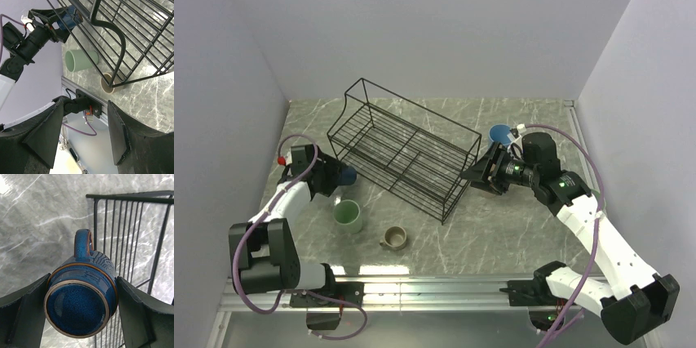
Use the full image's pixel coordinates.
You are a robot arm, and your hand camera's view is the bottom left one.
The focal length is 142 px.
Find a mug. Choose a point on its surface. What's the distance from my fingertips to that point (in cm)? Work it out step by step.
Where the fingertips would meet: at (84, 278), depth ≈ 14.9 cm
Mug: at (80, 301), depth ≈ 10.3 cm
Ahead = object depth - fingertip depth = 10.3 - 14.9 = -4.6 cm
Right of the fingertips ≈ -0.1 cm
Down from the fingertips ≈ 1.1 cm
Straight-line distance = √(ahead² + right² + down²) = √((-4.6)² + (-0.1)² + 1.1²) = 4.7 cm
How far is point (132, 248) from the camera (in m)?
0.298
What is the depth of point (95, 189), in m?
0.195
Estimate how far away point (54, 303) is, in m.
0.106
